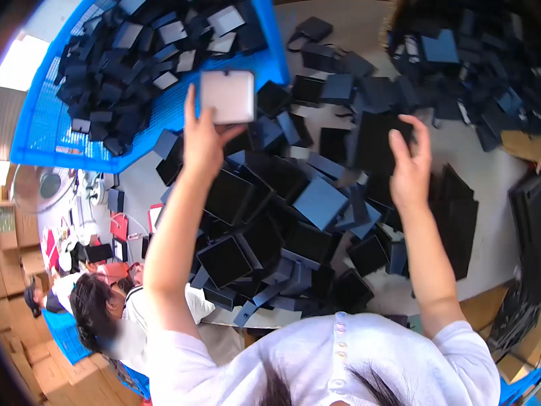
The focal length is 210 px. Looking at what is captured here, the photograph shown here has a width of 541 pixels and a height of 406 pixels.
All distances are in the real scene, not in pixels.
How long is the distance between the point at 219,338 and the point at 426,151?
0.853 m

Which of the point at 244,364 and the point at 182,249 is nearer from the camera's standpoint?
the point at 244,364

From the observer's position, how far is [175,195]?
27.5 centimetres

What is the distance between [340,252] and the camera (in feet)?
1.800

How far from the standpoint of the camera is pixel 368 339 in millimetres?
209

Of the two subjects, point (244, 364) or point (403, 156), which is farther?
point (403, 156)

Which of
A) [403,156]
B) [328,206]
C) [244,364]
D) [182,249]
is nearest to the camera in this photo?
[244,364]

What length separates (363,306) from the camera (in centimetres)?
49.6

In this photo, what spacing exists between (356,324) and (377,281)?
1.034 ft

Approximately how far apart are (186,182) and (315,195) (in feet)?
0.876

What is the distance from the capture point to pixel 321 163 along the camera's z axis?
47.6 centimetres

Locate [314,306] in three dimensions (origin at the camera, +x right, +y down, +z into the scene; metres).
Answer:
(0.105, 0.261, 0.478)

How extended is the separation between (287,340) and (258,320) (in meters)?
0.484

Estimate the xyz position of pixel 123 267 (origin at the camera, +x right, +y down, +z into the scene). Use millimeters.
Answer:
(-671, 280, 742)

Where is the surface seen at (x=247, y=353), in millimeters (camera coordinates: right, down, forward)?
(-36, 196, 222)

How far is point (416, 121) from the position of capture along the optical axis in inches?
9.01

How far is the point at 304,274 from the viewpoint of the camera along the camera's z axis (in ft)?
1.371

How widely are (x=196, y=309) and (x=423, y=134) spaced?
709mm

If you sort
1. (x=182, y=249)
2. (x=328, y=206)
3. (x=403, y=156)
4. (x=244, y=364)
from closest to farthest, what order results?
(x=244, y=364)
(x=403, y=156)
(x=182, y=249)
(x=328, y=206)

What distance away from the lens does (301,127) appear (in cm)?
55.4

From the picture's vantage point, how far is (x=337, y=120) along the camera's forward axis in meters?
0.514

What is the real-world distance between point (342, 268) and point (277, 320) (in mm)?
258
